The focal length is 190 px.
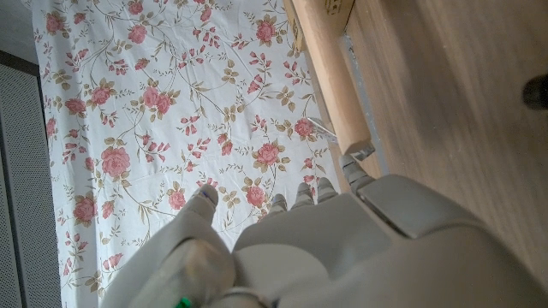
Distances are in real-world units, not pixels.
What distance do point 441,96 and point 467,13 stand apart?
46 mm

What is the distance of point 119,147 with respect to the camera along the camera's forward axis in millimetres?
562

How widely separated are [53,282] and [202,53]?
1.192 metres

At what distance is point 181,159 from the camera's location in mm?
546

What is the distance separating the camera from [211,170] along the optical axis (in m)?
0.533

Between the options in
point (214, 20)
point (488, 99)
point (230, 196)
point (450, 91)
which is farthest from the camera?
point (214, 20)

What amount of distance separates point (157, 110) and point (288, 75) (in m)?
0.400

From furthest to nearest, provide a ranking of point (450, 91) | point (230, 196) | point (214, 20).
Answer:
point (214, 20) → point (230, 196) → point (450, 91)

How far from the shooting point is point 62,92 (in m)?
0.611

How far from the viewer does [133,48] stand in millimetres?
608

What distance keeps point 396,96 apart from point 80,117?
85.1 cm

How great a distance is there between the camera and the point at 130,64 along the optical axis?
60.2 centimetres

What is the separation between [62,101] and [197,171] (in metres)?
0.502

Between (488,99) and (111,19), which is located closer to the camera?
(488,99)

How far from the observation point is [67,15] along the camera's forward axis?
0.646 metres

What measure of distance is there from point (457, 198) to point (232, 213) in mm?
457

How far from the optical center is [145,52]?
60.2 centimetres

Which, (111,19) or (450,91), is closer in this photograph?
(450,91)

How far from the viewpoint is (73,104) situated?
61.4 centimetres

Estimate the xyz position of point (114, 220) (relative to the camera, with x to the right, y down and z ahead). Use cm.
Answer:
(-43.5, 15.7, 53.2)

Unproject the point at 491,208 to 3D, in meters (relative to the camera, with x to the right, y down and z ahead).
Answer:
(0.138, 0.028, 0.119)

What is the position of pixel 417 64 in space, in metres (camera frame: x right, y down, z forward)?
(0.115, -0.068, 0.149)
